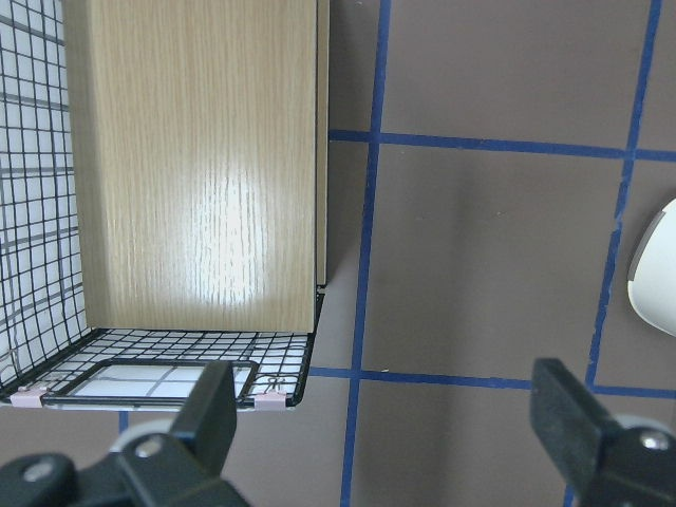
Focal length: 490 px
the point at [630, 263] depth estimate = 48 centimetres
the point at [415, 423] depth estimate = 50 centimetres
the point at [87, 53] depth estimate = 39 centimetres
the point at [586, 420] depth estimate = 11 centimetres
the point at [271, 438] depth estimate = 50 centimetres
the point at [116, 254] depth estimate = 41 centimetres
